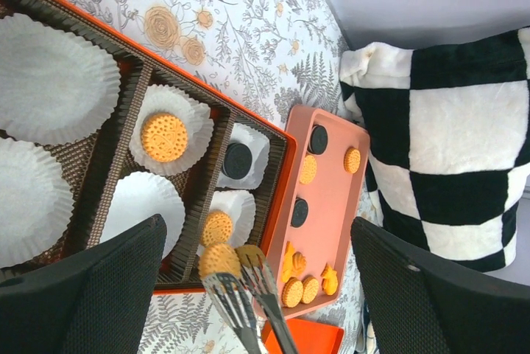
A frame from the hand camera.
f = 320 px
Q: Tap the white paper liner located at column 46, row 77 on its side farthest from the black cookie located at column 237, row 162. Does it scoot right or left as the camera sees it?
a) right
b) left
A: a
Q: From the camera's view, which of the two is not the leftmost: the black cookie located at column 237, row 162 or the white paper liner located at column 46, row 77?
a) the white paper liner
b) the black cookie
A: b
Q: If the camera moved only as far as the black cookie located at column 237, row 162 is away, would it still fall short of the white paper liner located at column 46, row 77?
a) no
b) yes
A: a
